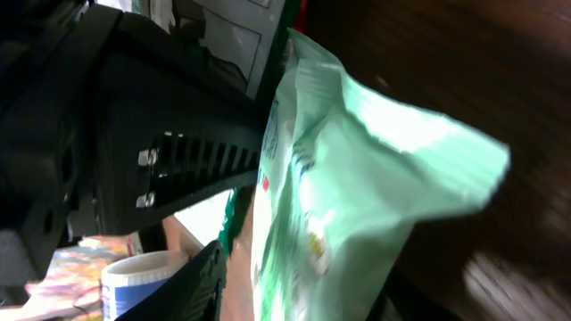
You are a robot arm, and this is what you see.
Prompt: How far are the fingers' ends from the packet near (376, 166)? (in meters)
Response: Approx. 0.045 m.

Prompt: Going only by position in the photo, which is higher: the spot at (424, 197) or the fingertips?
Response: The spot at (424, 197).

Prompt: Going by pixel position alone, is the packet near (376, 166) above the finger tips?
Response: Yes.

